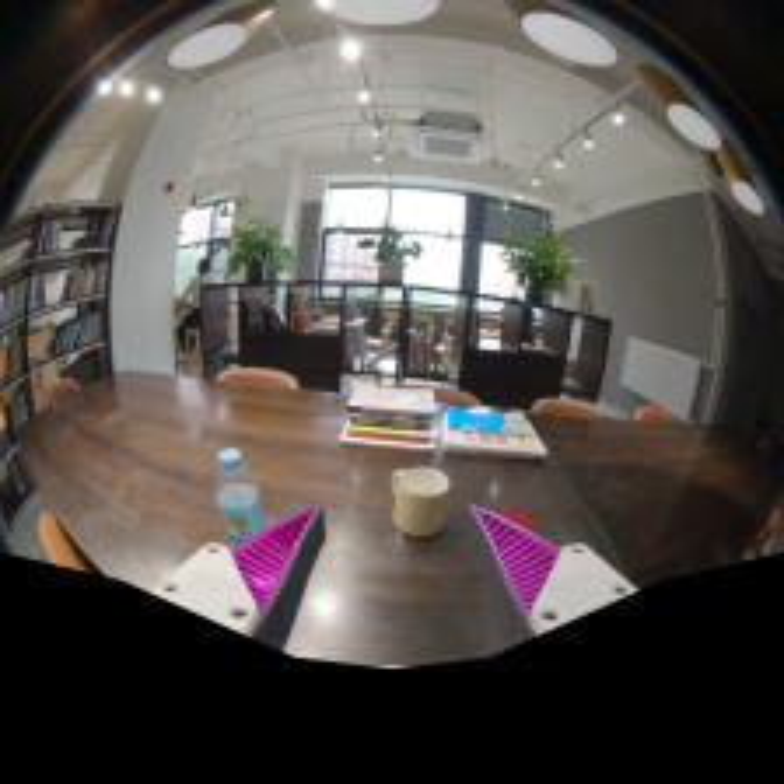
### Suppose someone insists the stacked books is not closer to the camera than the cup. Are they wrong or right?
right

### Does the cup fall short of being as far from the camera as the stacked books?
yes

